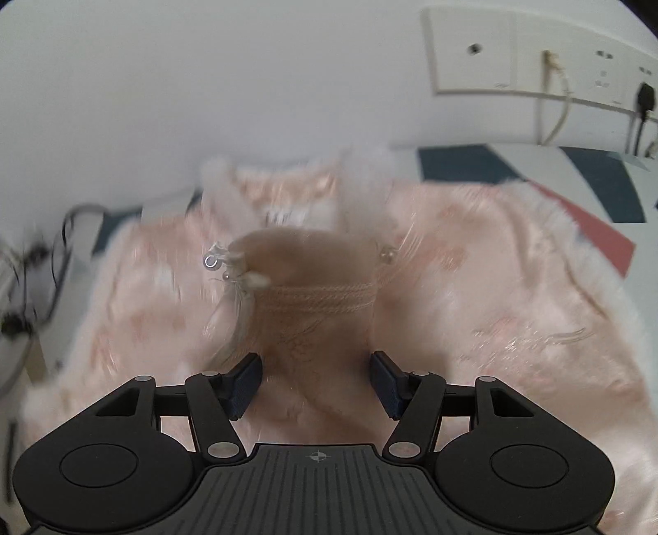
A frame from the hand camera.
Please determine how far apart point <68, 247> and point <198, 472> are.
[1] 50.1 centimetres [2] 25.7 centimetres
[1] 50.1 centimetres
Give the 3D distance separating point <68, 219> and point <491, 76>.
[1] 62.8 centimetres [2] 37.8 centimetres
[1] 62.8 centimetres
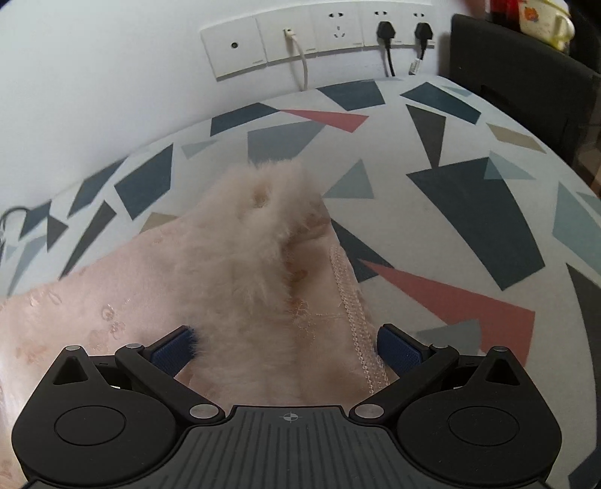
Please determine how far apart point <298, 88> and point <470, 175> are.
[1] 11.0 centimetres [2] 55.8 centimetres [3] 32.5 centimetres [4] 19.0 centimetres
[3] 32.5 centimetres
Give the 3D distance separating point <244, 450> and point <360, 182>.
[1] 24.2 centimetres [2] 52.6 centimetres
[1] 24.2 centimetres
